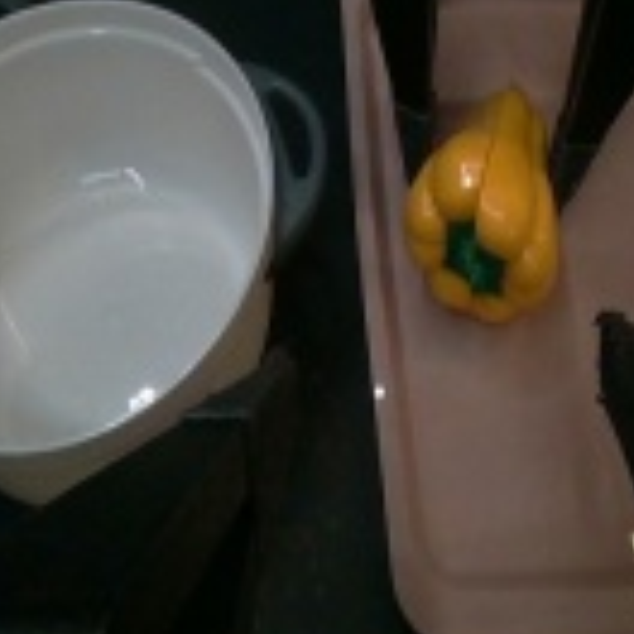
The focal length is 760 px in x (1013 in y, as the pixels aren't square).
[request] Distance of the spot at [93, 64] relative to the spot at [69, 381] in inches?
[reply] about 2.8in
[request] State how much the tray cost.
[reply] I can't tell the tray's price from the photo.
[request] Along the viewing direction, how far away is the spot @ [540, 453] in inches?
[reply] about 9.0in
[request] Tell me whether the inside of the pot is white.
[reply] Yes, the inside of the pot is white.
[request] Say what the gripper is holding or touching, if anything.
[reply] The gripper doesn't appear to be holding anything.
[request] Could you estimate how far the white bowl @ [60, 232] is from the camera in inches?
[reply] about 9.7in
